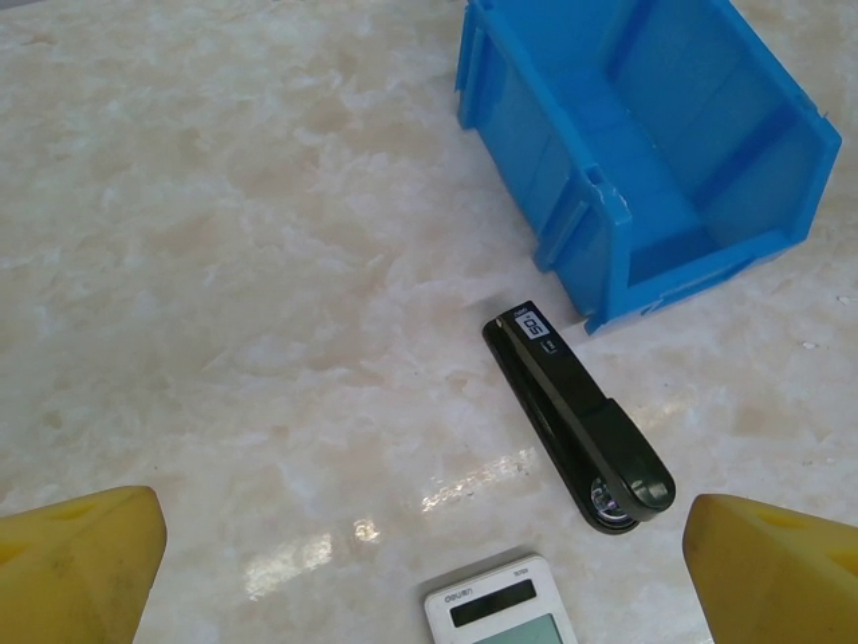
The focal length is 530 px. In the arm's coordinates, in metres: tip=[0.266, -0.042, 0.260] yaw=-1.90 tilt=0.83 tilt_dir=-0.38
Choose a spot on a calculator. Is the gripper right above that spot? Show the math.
Calculator: at (503, 621)
Going straight down, the gripper lands at: (400, 530)
Error right in the picture ≈ 0.060 m
Error up in the picture ≈ -0.049 m
Picture right, in the arm's axes = (cos(yaw), sin(yaw)) = (cos(-1.90), sin(-1.90)) = (-0.323, -0.946)
Picture up, in the arm's axes = (-sin(yaw), cos(yaw)) = (0.946, -0.323)
Move = error right * picture right + error up * picture up = 0.060 * (-0.323, -0.946) + (-0.049) * (0.946, -0.323) = (-0.066, -0.041) m
Target = tip + move = (0.266, -0.042) + (-0.066, -0.041) = (0.200, -0.083) m
Distance to move = sqrt((-0.066)^2 + (-0.041)^2) = 0.078 m
Lined up (within 0.02 m)? 0.078 >= 0.02, so no
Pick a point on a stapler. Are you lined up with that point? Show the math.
Stapler: at (579, 417)
Going straight down, the gripper lands at: (400, 530)
Error right in the picture ≈ 0.099 m
Error up in the picture ≈ 0.060 m
Picture right, in the arm's axes = (cos(yaw), sin(yaw)) = (cos(-1.90), sin(-1.90)) = (-0.323, -0.946)
Picture up, in the arm's axes = (-sin(yaw), cos(yaw)) = (0.946, -0.323)
Move = error right * picture right + error up * picture up = 0.099 * (-0.323, -0.946) + 0.060 * (0.946, -0.323) = (0.025, -0.113) m
Target = tip + move = (0.266, -0.042) + (0.025, -0.113) = (0.291, -0.155) m
Distance to move = sqrt(0.025^2 + (-0.113)^2) = 0.116 m
Lined up (within 0.02 m)? 0.116 >= 0.02, so no
